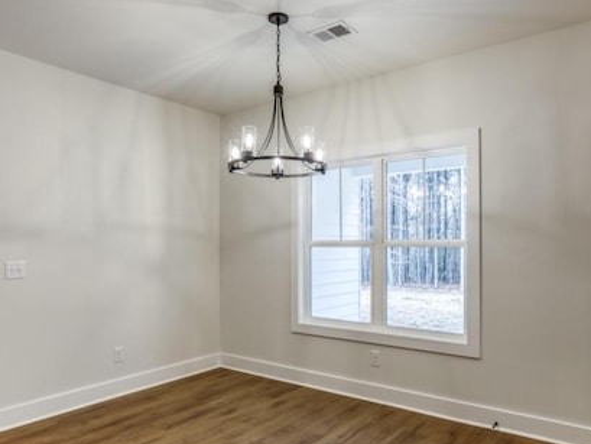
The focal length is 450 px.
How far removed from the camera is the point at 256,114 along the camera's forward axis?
4.81 m

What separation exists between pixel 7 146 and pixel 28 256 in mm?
838

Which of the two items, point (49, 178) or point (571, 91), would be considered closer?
point (571, 91)

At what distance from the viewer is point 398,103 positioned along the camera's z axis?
3.78 m

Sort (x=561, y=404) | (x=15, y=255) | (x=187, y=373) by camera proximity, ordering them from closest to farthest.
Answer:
1. (x=561, y=404)
2. (x=15, y=255)
3. (x=187, y=373)

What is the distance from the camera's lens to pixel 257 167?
15.8 feet

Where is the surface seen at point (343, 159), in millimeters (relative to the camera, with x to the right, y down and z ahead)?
(447, -564, 4118)

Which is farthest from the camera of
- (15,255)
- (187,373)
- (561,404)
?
(187,373)

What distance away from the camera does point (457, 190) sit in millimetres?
3505

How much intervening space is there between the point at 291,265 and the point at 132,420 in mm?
1905

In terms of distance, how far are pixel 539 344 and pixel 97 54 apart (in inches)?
153

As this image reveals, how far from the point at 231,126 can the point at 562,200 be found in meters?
3.38

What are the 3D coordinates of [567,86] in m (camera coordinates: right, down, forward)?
(1.85, -0.92, 2.98)

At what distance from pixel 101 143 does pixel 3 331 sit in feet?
5.62

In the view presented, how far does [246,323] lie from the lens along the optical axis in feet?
15.6

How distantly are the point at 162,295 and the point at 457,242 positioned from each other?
2.85 meters

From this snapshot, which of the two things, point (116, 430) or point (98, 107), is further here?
point (98, 107)

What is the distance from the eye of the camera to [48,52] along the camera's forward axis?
3566 millimetres

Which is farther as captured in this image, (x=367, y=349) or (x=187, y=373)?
(x=187, y=373)

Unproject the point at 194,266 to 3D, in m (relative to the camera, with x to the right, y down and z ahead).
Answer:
(-1.06, 0.48, 4.79)

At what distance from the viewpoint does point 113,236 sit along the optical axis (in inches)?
163

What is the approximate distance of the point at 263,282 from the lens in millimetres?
4632

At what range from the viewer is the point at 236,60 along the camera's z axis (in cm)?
363
